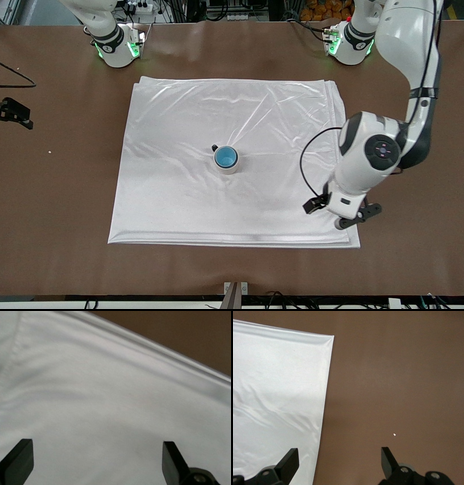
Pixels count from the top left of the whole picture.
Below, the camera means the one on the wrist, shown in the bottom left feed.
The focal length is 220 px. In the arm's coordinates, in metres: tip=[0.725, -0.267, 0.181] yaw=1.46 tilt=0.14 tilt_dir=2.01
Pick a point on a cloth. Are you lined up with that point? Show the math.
Cloth: at (115, 411)
Spot straight below the gripper: (91, 406)
Gap right in the image ≈ 0.036 m
Gap up in the image ≈ -0.010 m
Image right, in the arm's axes = (cos(yaw), sin(yaw)) = (cos(1.46), sin(1.46)) = (0.111, 0.994)
Image up, in the arm's axes = (-sin(yaw), cos(yaw)) = (-0.994, 0.111)
Move = gap right × image right + gap up × image up = 0.036 × (0.111, 0.994) + (-0.010) × (-0.994, 0.111) = (0.014, 0.035) m
New position = tip + move = (0.725, -0.267) + (0.014, 0.035) = (0.739, -0.232) m
Length of the move = √(0.014² + 0.035²) = 0.038 m
Lined up (within 0.02 m)? 0.038 ≥ 0.02, so no
